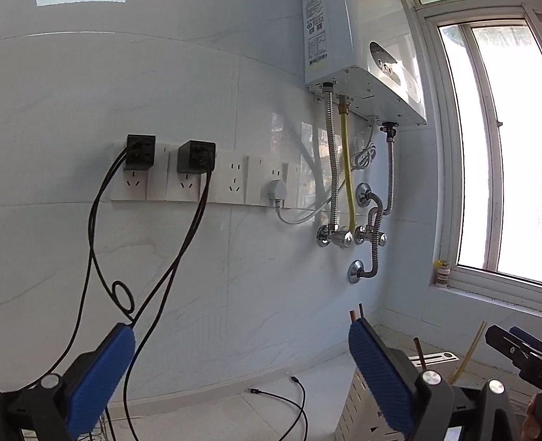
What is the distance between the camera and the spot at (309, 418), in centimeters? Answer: 41.6 centimeters
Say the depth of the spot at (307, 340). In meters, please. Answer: 0.610 meters
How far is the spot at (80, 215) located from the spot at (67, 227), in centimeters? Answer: 2.8 centimeters
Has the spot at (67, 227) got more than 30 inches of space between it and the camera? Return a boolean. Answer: False
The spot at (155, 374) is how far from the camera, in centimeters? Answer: 38.9 centimeters
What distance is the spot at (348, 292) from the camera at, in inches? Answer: 27.0 inches
